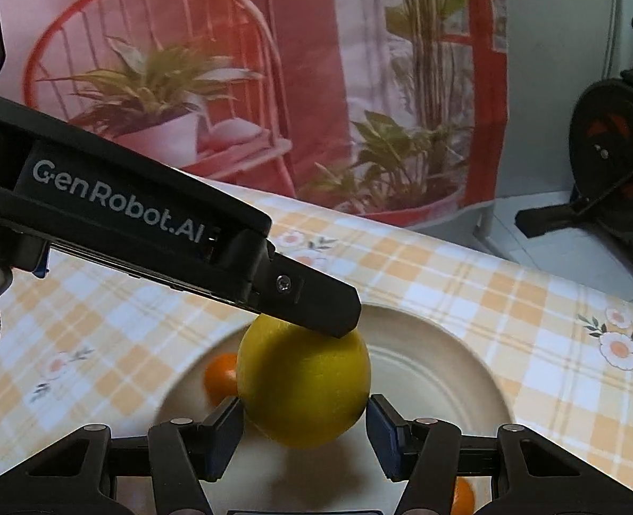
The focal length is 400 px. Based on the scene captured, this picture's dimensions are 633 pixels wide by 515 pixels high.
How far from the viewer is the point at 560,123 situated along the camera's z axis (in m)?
1.12

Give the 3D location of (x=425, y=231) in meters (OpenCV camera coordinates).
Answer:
(0.252, -0.063, 0.900)

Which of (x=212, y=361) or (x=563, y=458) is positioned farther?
(x=212, y=361)

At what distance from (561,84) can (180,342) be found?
1347 mm

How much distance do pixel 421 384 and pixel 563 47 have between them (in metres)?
1.30

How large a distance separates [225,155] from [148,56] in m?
0.21

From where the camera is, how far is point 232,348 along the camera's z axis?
0.783 feet

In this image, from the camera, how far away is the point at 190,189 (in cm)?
7.0

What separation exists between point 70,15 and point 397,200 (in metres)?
0.70

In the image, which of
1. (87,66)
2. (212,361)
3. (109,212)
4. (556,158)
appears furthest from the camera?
(556,158)

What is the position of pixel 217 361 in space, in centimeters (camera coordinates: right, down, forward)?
(-5.7, 5.9, 21.8)

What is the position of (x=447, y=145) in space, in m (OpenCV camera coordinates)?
(0.270, -0.238, 0.776)

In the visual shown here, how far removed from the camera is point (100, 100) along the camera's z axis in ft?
1.67

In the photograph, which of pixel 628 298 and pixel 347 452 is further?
pixel 628 298

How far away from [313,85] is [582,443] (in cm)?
62.7

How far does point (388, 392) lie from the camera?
219 millimetres

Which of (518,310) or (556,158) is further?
(556,158)

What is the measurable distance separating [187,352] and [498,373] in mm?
214

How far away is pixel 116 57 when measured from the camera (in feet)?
1.59

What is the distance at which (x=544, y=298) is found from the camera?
0.27 meters

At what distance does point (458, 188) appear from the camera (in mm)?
853

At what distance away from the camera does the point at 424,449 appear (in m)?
0.08

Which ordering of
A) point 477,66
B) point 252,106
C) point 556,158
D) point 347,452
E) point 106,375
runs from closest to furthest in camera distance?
1. point 347,452
2. point 106,375
3. point 252,106
4. point 477,66
5. point 556,158
